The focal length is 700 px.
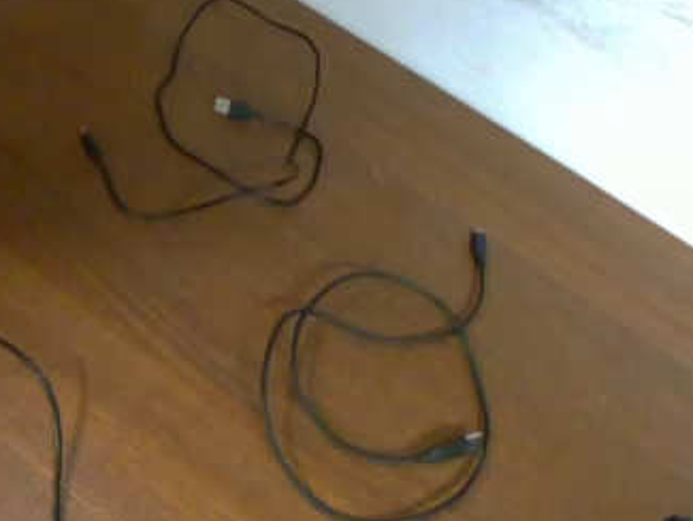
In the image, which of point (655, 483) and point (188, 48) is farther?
point (188, 48)

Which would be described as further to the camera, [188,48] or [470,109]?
[470,109]

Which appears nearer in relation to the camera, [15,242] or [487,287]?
[15,242]

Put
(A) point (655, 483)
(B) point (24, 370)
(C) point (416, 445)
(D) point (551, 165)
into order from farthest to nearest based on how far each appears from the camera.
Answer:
(D) point (551, 165) → (A) point (655, 483) → (C) point (416, 445) → (B) point (24, 370)

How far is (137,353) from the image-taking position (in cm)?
44.4

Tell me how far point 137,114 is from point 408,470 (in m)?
0.358

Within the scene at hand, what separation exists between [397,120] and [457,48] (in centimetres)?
9.9

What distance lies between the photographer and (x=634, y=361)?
56.1cm

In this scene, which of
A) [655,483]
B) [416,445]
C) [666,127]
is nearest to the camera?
[416,445]

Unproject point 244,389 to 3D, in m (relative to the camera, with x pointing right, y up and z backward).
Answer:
(-0.067, -0.085, -0.449)

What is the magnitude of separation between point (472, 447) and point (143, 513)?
0.218 meters

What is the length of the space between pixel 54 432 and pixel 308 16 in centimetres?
50.2

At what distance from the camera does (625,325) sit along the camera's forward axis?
584 mm

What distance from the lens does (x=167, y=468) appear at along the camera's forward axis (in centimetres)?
40.3

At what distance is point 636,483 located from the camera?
1.608 feet

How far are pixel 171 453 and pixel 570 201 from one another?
1.446 feet

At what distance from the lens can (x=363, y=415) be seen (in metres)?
0.462

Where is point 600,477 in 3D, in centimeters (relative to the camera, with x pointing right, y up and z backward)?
(18.0, -15.4, -48.5)

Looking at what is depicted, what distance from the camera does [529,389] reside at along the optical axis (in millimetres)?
515

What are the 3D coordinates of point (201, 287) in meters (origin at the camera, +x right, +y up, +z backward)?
(-0.103, -0.019, -0.489)

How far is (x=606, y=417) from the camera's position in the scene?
519 millimetres

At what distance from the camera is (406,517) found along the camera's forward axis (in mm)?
427

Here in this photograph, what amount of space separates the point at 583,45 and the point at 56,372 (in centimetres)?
51.0
